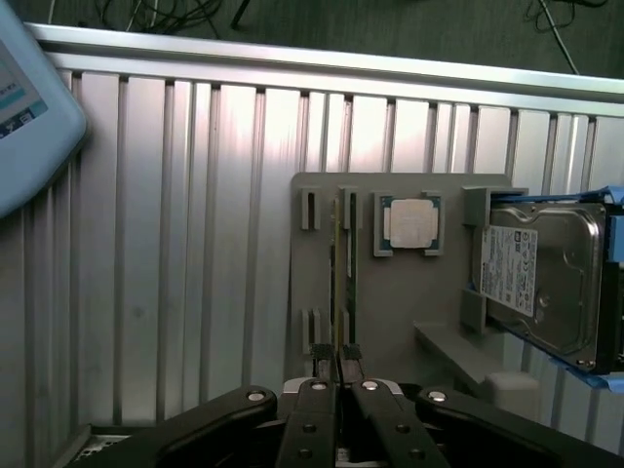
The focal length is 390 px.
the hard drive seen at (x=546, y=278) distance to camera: 25 centimeters
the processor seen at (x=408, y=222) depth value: 34 centimeters
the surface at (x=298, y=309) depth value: 35 centimeters
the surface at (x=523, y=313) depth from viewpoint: 28 centimeters
